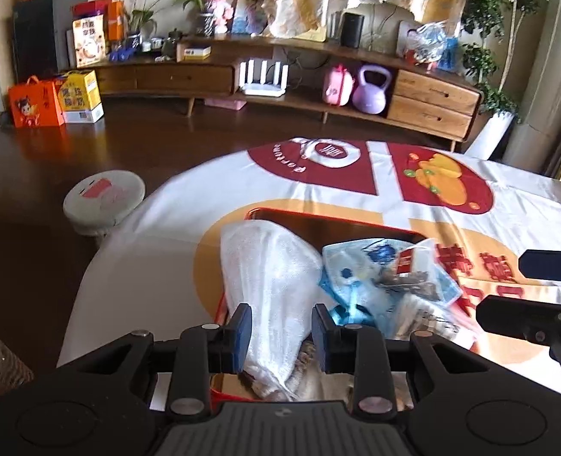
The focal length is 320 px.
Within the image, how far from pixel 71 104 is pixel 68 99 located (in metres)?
0.042

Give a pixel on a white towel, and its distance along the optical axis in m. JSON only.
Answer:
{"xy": [272, 266], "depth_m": 0.225}

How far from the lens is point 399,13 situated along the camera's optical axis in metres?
1.486

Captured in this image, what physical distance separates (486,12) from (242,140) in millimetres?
1533

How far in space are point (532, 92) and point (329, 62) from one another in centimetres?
129.1

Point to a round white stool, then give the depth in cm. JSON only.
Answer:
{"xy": [105, 202], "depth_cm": 85.0}

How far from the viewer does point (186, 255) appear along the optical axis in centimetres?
33.2

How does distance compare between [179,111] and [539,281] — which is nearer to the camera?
[539,281]

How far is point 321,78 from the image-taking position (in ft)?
5.823

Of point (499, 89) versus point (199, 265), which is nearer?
point (199, 265)

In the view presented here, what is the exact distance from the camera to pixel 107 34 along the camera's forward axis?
159.6cm

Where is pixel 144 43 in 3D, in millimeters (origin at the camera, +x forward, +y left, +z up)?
(1616, 836, 1141)

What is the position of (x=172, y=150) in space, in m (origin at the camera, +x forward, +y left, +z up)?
(1.485, 0.529, 0.383)

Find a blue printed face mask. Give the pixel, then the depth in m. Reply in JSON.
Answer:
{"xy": [354, 266], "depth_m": 0.253}

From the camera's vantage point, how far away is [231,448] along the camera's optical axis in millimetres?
46

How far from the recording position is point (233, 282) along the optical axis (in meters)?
0.210

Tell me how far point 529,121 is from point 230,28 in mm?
1887

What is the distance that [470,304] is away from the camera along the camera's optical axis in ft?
1.004

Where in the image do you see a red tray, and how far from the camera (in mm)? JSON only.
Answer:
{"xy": [328, 223], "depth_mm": 305}

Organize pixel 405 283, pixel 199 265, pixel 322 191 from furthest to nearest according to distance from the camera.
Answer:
pixel 322 191
pixel 199 265
pixel 405 283

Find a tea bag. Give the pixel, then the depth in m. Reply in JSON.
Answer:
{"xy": [407, 264], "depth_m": 0.231}

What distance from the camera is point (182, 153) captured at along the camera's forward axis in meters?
1.462
